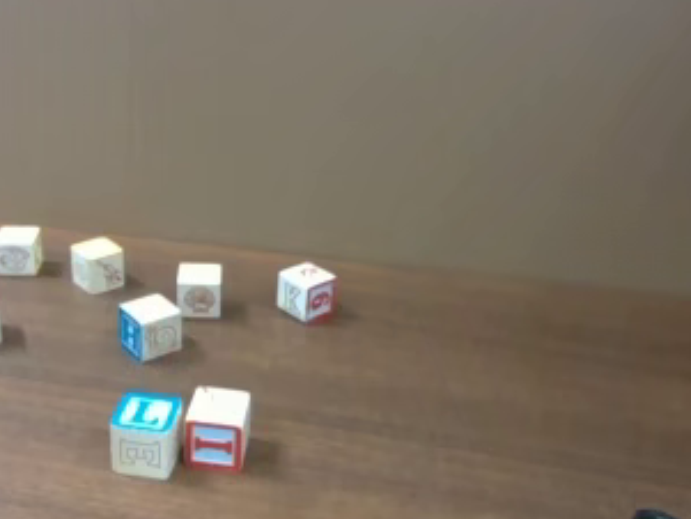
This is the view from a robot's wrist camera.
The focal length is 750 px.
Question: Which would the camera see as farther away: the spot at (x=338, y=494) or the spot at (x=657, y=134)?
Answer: The spot at (x=657, y=134).

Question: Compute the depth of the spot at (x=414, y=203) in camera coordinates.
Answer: 61.6 cm.

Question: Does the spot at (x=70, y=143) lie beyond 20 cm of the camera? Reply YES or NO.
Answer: YES.

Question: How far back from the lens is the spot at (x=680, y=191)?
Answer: 59.9 cm.

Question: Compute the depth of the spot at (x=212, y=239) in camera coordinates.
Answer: 64.1 cm.

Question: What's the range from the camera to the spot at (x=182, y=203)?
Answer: 62.8 cm.

